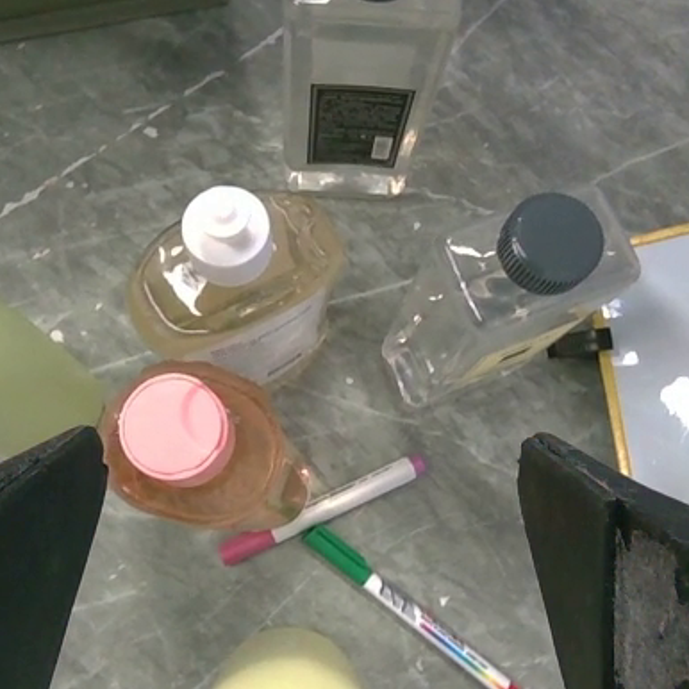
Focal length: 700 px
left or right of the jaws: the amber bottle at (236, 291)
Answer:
left
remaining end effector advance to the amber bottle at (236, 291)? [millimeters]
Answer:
100
